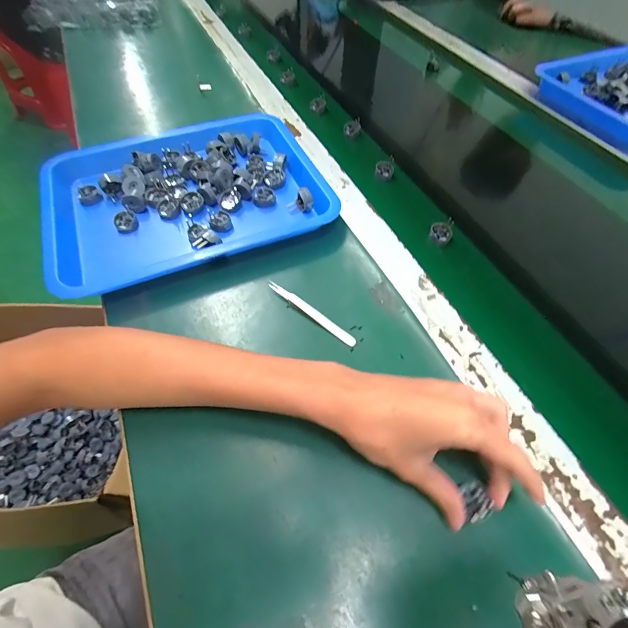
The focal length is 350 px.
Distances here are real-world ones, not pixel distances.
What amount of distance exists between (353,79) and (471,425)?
1.26m

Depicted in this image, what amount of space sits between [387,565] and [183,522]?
155 mm

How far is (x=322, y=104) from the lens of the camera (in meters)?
0.62

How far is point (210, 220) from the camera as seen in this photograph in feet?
1.44

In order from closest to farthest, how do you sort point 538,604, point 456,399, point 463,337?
point 538,604 → point 456,399 → point 463,337

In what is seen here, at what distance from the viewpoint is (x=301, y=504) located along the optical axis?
10.90 inches

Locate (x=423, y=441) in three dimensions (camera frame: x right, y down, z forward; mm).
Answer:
(73, 85, 234)

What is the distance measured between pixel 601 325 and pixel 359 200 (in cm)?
105.1

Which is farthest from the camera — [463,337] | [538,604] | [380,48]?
[380,48]

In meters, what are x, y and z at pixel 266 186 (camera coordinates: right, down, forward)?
(-0.064, -0.174, 0.479)

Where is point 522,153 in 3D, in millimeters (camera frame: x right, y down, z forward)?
(683, -525, 1153)

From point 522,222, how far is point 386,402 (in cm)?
125.5

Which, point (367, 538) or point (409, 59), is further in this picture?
point (409, 59)

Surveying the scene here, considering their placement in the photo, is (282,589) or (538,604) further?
(282,589)

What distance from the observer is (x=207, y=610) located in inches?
9.49

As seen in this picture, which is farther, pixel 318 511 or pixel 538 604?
pixel 318 511

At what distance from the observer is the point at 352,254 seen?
0.41 m

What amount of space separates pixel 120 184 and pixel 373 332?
387 mm

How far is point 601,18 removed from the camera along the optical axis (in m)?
1.07

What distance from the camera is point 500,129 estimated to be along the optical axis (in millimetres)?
1139

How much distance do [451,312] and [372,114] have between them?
1.10m

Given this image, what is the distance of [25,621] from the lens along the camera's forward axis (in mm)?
346

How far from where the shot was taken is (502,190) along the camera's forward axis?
4.160 feet
